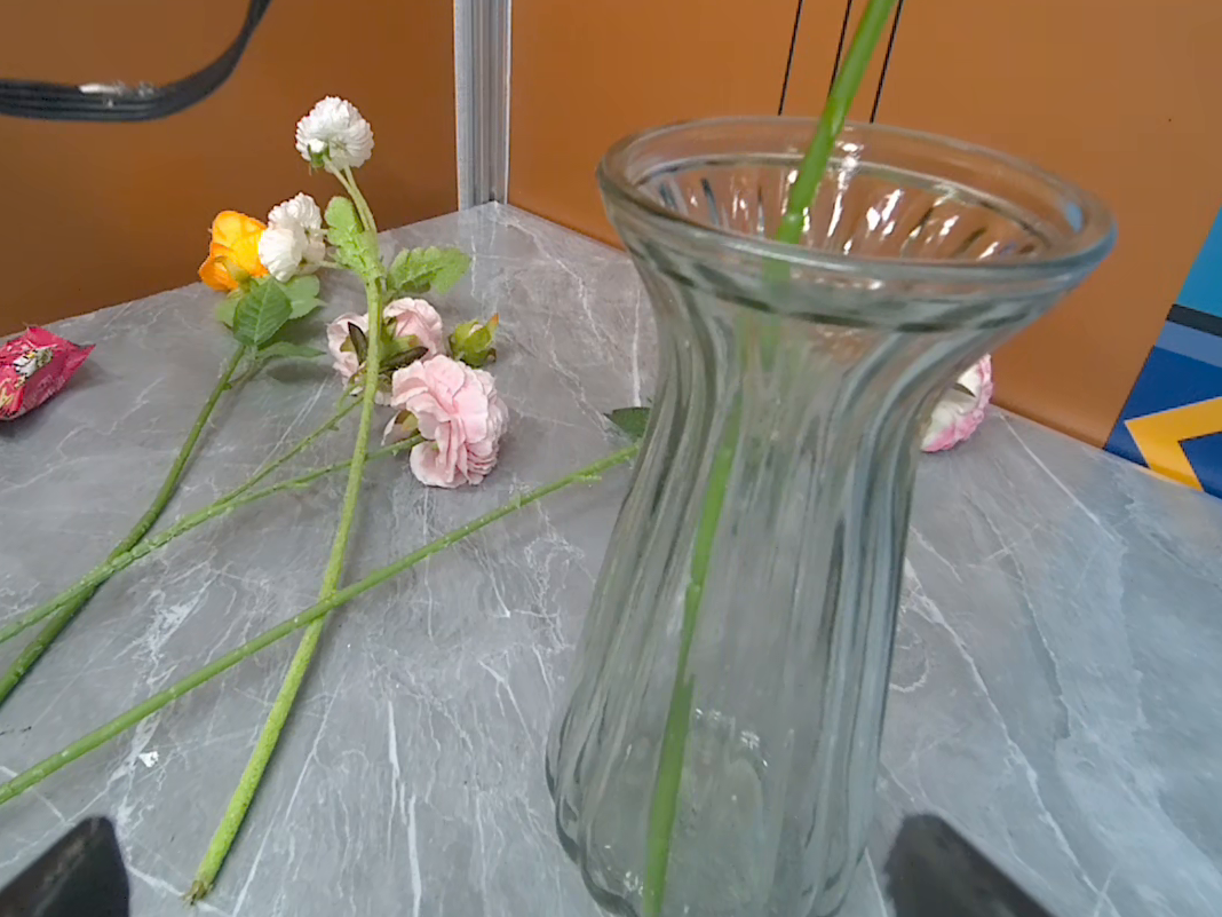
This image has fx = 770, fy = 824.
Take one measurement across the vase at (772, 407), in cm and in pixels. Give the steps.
True size ≈ 21.9 cm
Opposite edges: (582, 874), (886, 129)
Size in pixels = √((886 - 582)² + (874 - 129)²) = 805 px
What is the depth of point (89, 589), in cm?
35.7
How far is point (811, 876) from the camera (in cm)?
21.6
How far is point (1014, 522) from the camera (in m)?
0.41
